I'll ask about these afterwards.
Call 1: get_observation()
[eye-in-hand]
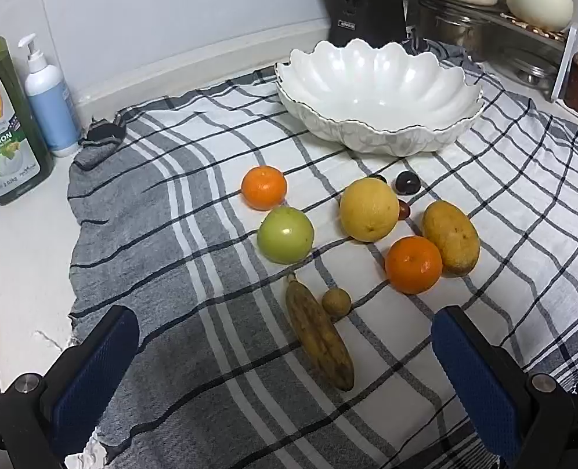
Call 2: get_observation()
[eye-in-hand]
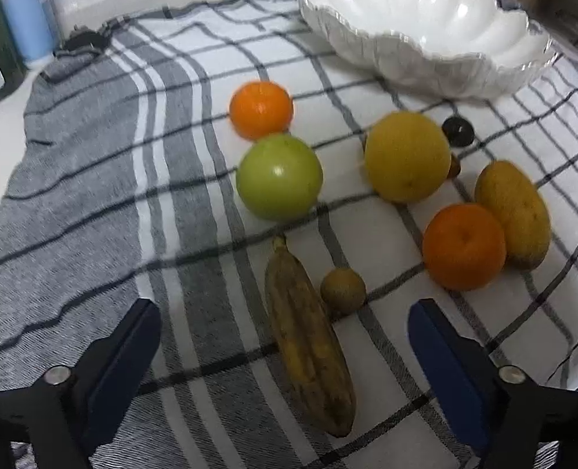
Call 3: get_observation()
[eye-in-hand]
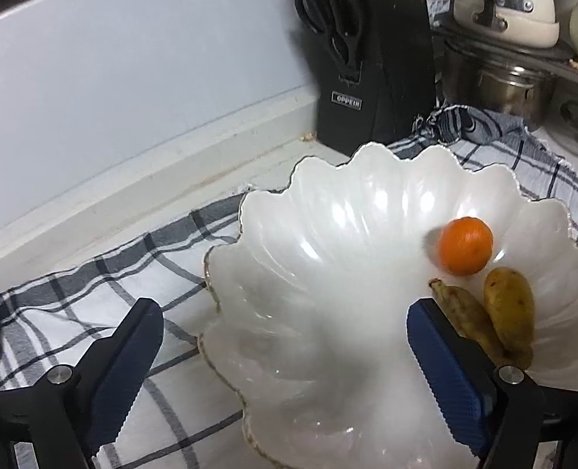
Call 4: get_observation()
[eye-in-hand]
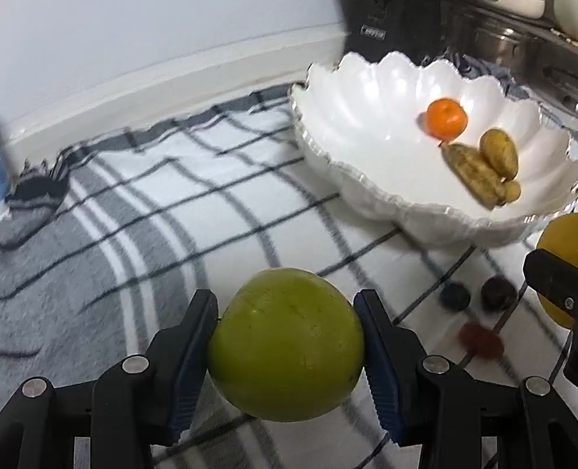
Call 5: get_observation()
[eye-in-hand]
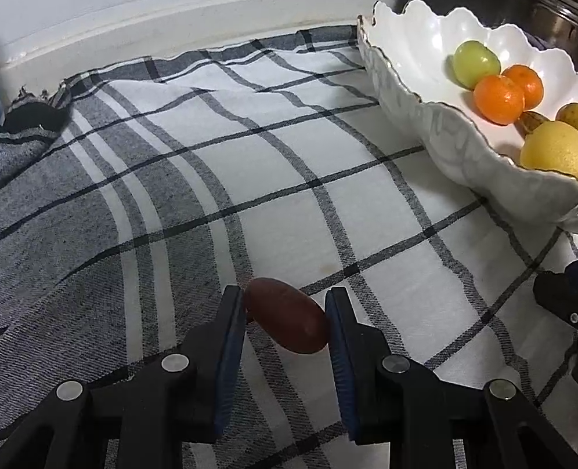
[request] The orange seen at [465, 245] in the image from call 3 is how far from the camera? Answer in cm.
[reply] 24.9 cm
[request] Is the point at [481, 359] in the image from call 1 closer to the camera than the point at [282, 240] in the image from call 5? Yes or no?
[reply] yes
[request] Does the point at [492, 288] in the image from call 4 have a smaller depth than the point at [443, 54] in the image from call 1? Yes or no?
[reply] yes
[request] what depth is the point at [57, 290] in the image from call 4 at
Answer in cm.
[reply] 22.7 cm
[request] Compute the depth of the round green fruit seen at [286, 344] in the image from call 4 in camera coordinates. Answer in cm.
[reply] 8.7 cm
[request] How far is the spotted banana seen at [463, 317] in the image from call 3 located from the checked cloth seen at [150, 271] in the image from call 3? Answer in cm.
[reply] 25.9 cm
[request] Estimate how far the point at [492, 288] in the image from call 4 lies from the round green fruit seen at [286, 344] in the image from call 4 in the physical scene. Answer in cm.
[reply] 19.4 cm
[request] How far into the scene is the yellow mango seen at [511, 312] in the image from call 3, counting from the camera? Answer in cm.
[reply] 18.7 cm
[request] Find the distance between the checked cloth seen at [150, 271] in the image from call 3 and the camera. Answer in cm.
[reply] 30.6 cm
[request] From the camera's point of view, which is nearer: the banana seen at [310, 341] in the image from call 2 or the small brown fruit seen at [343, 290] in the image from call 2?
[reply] the banana
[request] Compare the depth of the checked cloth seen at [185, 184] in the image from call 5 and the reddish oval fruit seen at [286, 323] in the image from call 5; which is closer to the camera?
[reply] the reddish oval fruit
